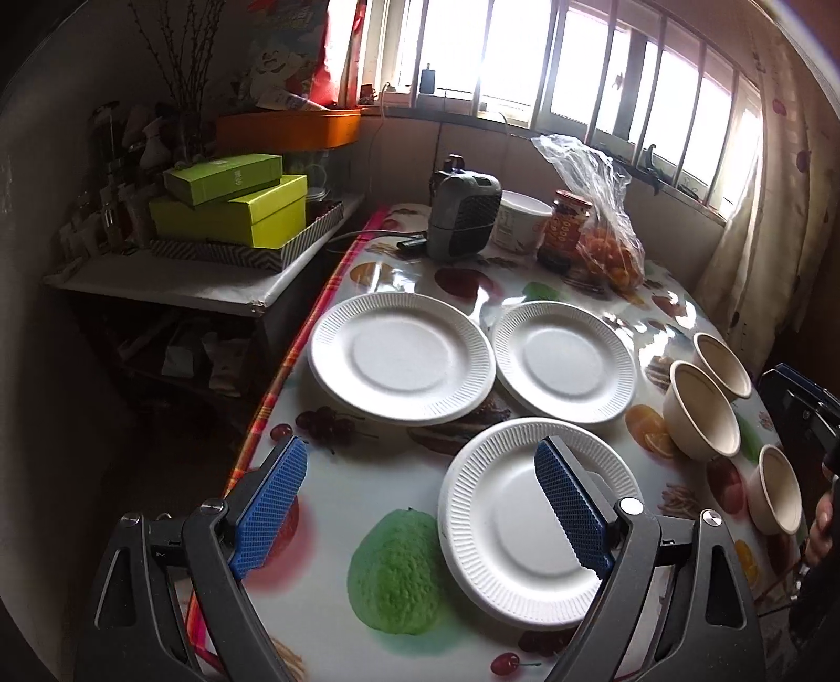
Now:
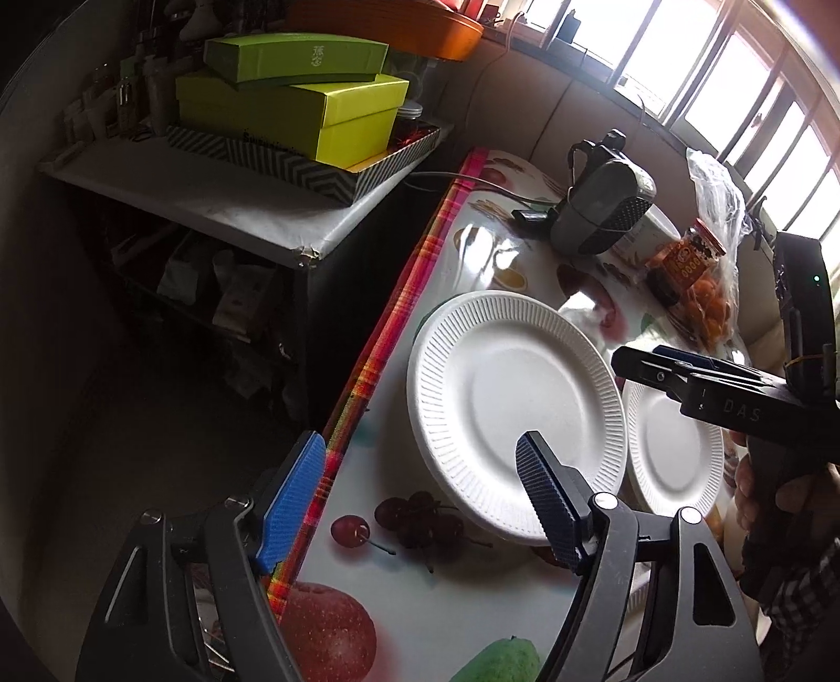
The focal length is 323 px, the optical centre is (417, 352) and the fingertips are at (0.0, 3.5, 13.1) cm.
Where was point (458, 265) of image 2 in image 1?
[352, 288]
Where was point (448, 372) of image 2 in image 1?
[336, 342]
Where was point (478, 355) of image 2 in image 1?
[358, 331]
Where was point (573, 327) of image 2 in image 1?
[433, 299]
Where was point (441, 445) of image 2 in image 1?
[333, 381]
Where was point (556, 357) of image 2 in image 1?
[423, 321]
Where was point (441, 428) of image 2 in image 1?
[332, 372]
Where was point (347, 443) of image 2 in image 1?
[281, 389]
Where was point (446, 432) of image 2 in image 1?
[336, 373]
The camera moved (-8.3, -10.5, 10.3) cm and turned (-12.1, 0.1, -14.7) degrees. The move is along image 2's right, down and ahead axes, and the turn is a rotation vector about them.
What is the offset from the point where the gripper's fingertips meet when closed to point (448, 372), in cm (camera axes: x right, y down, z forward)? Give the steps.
Match in image 1: (336, 342)
Lens distortion: small
With the camera's turn undone = (336, 342) rotated by (12.1, -0.1, 14.7) degrees = (347, 252)
Parallax in y = 252 - 372 = -120 px
Pixels from centre = 252 - 352 = -100 px
Depth = (focal length * move down - pixels from centre * move ahead) / parallax = (323 * (-10.5) - (-100) * 10.3) / (-120) = (-3391.5 - (-1030)) / (-120) = -2361.5 / (-120) = 19.7 cm
Right of the camera = (x - centre x) * depth / focal length = (448 - 417) * 19.7 / 323 = 1.9 cm
Down from the camera = (y - centre y) * depth / focal length = (372 - 352) * 19.7 / 323 = 1.2 cm
Offset = (right, down, depth) - fingertips = (1.9, 1.2, 19.7) - (0.0, 3.5, 13.1) = (1.9, -2.3, 6.6) cm
Is that point where the fingertips would close? no
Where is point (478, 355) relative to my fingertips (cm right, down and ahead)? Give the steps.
Match in image 1: (358, 331)
Lens distortion: small
With the camera's turn undone = (358, 331) rotated by (12.1, -0.1, 14.7) degrees = (371, 246)
Parallax in y = 246 - 355 = -109 px
Pixels from centre = 246 - 352 = -106 px
Depth = (focal length * move down - pixels from centre * move ahead) / parallax = (323 * (-10.5) - (-106) * 10.3) / (-109) = (-3391.5 - (-1091.8)) / (-109) = -2299.7 / (-109) = 21.1 cm
Right of the camera = (x - centre x) * depth / focal length = (478 - 417) * 21.1 / 323 = 4.0 cm
Down from the camera = (y - centre y) * depth / focal length = (355 - 352) * 21.1 / 323 = 0.2 cm
Offset = (right, down, depth) - fingertips = (4.0, 0.2, 21.1) - (0.0, 3.5, 13.1) = (4.0, -3.3, 8.0) cm
Is that point where the fingertips would close? no
